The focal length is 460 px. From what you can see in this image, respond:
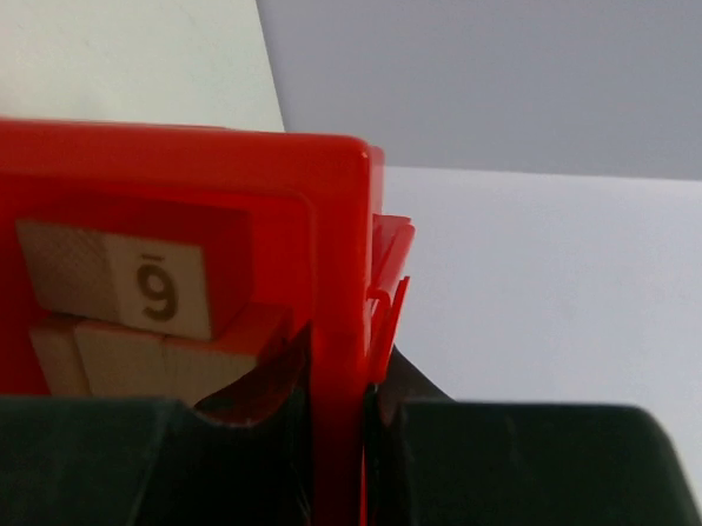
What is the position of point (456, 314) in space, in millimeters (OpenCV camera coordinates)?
(139, 68, 609)

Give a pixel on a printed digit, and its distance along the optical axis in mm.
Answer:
(171, 295), 135 mm

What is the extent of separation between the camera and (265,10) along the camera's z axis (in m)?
0.450

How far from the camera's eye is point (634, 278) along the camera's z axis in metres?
0.617

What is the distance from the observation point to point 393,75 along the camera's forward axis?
1.691ft

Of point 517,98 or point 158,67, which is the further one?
point 517,98

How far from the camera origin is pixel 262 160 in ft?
0.243

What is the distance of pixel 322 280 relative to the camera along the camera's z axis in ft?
0.259

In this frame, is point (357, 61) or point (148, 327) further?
point (357, 61)

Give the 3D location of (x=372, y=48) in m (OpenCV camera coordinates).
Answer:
(0.023, -0.225, 0.483)

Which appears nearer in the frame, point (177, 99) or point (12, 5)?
point (12, 5)

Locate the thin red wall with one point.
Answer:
(336,274)

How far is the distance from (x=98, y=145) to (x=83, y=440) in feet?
0.201

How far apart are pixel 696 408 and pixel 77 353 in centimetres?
67.6

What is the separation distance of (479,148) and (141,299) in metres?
0.567

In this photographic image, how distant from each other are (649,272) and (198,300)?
2.177ft

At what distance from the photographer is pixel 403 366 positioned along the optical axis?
95 millimetres

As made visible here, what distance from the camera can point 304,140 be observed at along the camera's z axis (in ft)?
0.239

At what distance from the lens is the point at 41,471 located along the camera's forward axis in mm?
32
